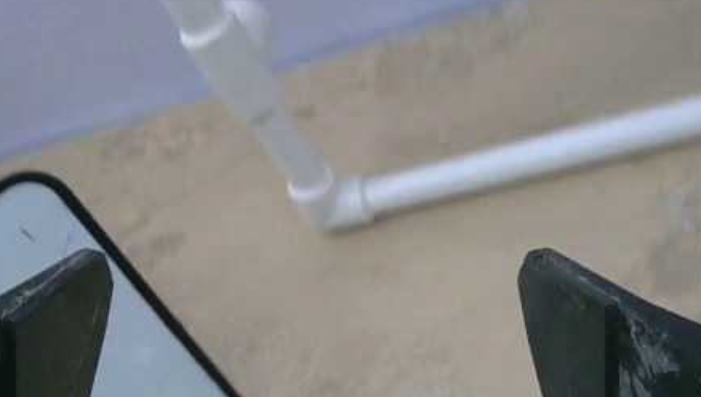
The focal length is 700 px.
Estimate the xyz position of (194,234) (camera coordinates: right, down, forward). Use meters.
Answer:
(-0.125, 0.029, 0.551)

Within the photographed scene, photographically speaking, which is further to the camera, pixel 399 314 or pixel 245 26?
pixel 399 314

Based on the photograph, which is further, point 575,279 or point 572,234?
point 572,234

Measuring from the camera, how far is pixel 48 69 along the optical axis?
0.70 meters

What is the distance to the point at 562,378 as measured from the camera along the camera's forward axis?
128 mm

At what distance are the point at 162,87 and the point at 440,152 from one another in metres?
0.34

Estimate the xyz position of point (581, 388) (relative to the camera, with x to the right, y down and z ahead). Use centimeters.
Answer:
(3.9, 3.2, 12.0)

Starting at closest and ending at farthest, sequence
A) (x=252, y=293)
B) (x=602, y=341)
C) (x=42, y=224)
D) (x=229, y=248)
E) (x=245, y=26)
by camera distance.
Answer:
(x=602, y=341), (x=42, y=224), (x=245, y=26), (x=252, y=293), (x=229, y=248)

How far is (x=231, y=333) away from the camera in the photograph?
18.59 inches

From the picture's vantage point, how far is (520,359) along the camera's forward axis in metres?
0.39

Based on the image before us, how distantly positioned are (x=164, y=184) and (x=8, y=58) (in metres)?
0.24

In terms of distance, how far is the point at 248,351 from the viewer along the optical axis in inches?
18.02

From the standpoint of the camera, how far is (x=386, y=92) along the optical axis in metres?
0.59

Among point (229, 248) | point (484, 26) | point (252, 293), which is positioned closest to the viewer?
point (252, 293)

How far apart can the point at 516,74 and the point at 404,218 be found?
156 millimetres

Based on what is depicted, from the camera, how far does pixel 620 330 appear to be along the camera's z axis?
0.354 ft

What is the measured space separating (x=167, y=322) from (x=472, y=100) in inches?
12.35

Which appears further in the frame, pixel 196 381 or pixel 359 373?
pixel 359 373

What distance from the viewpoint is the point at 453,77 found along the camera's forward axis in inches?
22.43

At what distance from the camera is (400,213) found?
49.1cm

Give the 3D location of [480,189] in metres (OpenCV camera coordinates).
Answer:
(0.088, -0.006, 0.473)

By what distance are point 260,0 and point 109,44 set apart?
0.531 ft

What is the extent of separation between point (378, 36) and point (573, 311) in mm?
550
